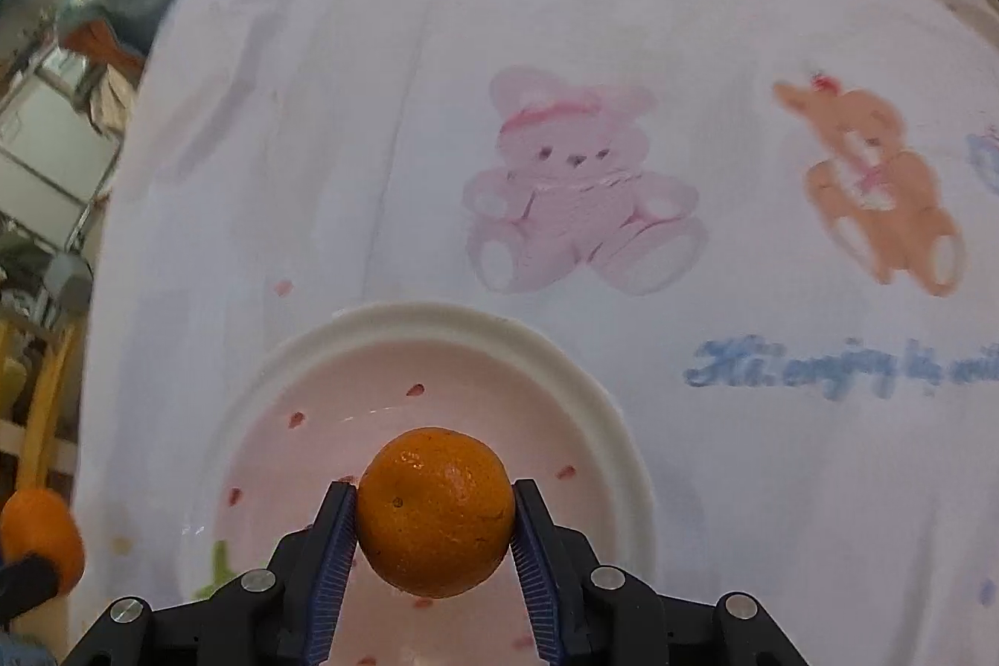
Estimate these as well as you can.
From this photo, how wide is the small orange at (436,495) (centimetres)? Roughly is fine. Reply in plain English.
Measured across, the small orange at (436,495) comes to 4 cm.
